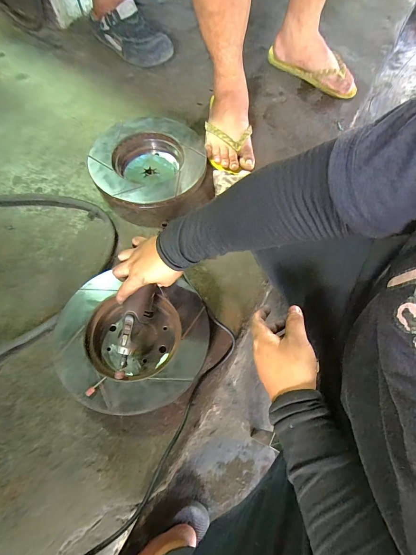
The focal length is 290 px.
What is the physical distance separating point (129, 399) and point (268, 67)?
990mm

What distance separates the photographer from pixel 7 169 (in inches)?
28.56

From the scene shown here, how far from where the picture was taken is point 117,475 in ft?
1.406

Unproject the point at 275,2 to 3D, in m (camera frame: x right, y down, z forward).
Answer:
(0.228, -0.904, 1.040)

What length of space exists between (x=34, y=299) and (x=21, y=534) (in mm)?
374

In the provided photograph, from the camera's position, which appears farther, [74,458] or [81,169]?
[81,169]

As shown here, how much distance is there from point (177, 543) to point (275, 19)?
1441 millimetres

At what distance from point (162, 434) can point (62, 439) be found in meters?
0.159

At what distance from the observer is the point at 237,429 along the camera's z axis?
660 mm

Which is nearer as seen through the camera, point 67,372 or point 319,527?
point 319,527

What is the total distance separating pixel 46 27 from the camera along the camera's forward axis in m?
0.964

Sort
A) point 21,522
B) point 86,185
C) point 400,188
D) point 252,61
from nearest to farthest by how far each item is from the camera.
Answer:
point 400,188 → point 21,522 → point 86,185 → point 252,61

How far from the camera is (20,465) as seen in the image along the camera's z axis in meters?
0.434

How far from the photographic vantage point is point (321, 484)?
219mm

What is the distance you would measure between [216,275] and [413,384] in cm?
45.0

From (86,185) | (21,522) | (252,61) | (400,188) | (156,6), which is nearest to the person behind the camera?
(400,188)

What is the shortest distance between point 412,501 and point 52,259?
2.139 feet

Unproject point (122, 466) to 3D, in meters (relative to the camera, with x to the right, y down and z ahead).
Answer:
(-0.134, 0.300, 0.435)

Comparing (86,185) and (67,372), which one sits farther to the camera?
(86,185)

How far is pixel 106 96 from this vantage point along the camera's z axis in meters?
0.876

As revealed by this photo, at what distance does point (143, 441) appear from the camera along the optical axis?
0.456 meters

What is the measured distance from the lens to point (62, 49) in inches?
37.59

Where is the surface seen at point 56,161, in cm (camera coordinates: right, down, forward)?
(-35.8, -27.0, 73.6)
